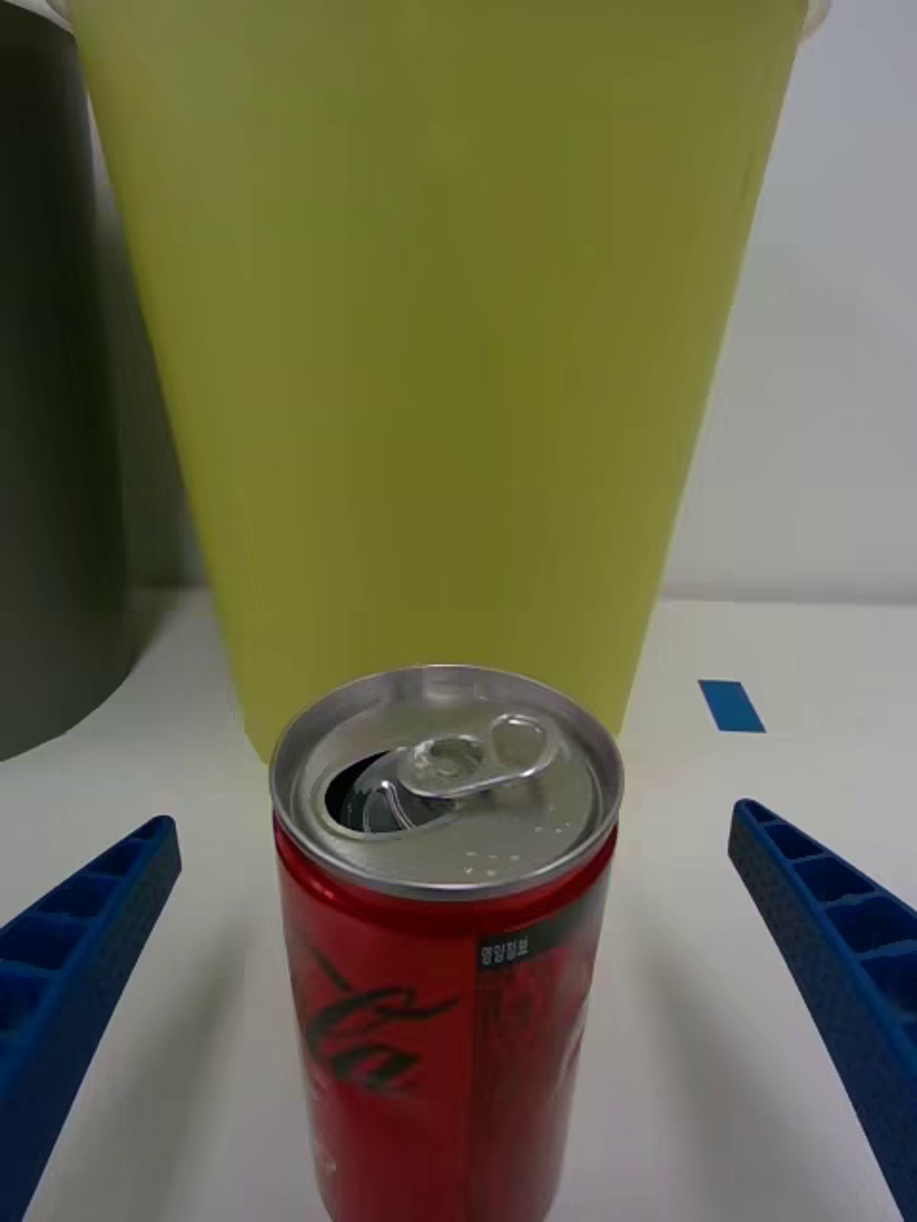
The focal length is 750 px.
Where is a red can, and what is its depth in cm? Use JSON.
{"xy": [444, 948], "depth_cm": 9.3}
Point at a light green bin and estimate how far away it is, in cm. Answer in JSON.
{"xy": [440, 344], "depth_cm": 17.2}
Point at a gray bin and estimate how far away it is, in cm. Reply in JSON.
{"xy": [58, 401], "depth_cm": 24.8}
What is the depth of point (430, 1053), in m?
0.103
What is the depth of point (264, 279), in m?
0.170
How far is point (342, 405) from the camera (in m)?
0.182
